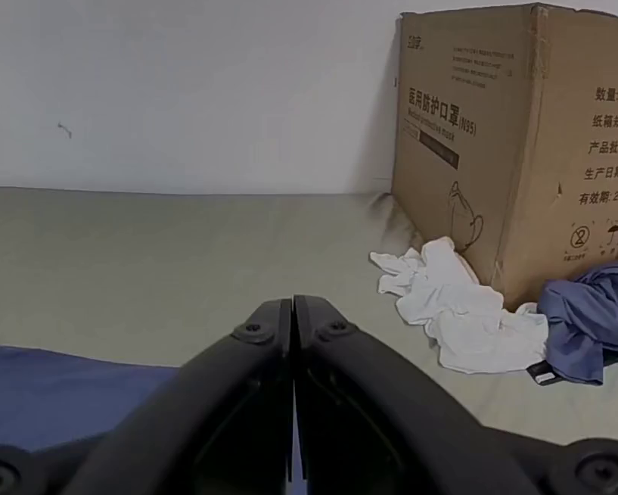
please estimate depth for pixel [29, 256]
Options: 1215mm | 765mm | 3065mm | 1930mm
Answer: 765mm
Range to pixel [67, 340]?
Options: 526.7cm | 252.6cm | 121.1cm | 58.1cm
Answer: 58.1cm
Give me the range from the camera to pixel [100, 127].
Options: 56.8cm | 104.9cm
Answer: 104.9cm
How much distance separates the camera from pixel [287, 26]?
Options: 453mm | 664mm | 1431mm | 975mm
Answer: 975mm
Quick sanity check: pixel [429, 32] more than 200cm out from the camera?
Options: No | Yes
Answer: No
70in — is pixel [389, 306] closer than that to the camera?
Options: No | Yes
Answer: Yes
